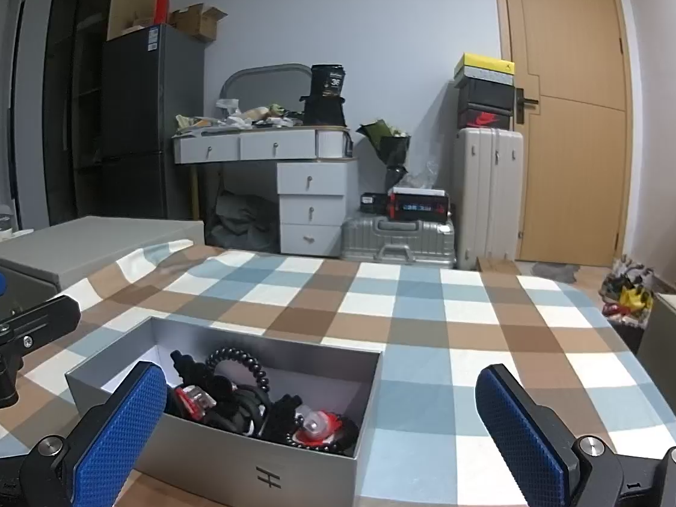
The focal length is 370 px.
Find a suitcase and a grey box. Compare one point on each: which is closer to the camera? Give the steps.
Suitcase: at (371, 237), depth ≈ 149.6 cm
Grey box: at (301, 487), depth ≈ 15.0 cm
Compare the depths: 15.0 < 149.6
Answer: grey box
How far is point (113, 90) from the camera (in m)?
1.818
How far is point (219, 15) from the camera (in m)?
1.990
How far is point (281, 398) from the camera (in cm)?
25.3
